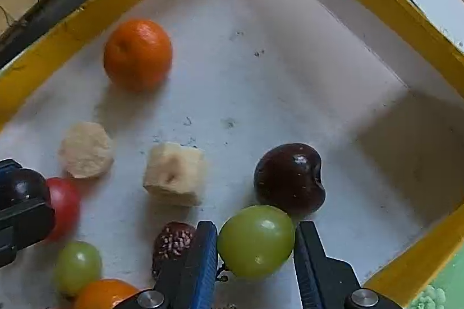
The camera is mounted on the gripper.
### In image terms, which way, right or left, should the gripper shift to go from the green grape at 257,239 over to the red tomato at 64,193?
Left

### After a horizontal mirror of the image, is the green grape at 257,239 found to the right or left of the red tomato at 64,193?
Left

